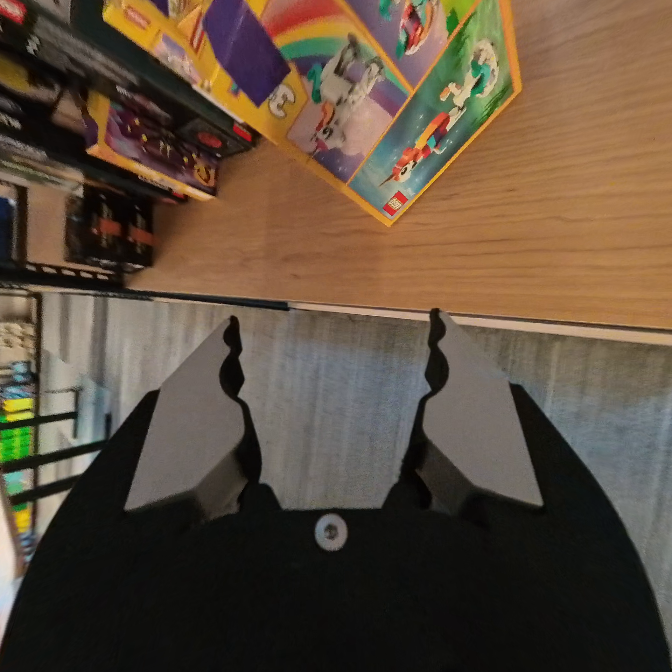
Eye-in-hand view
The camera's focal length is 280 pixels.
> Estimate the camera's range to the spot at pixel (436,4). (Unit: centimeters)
Roughly 15.0 cm
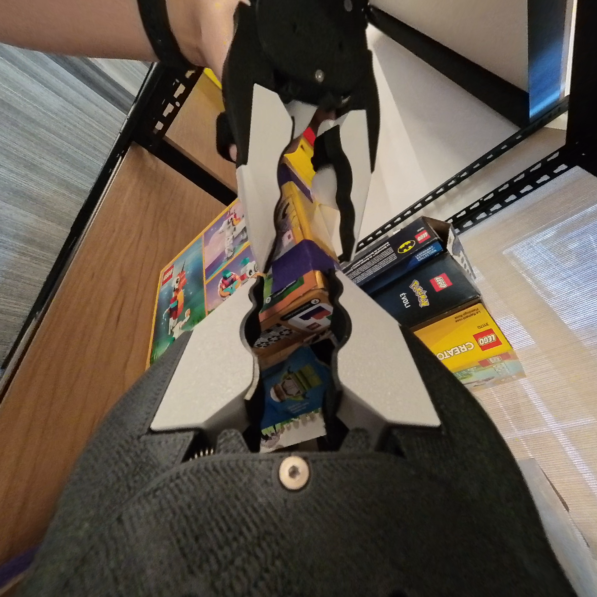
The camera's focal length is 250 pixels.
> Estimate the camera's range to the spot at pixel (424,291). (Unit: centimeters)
Roughly 33.2 cm
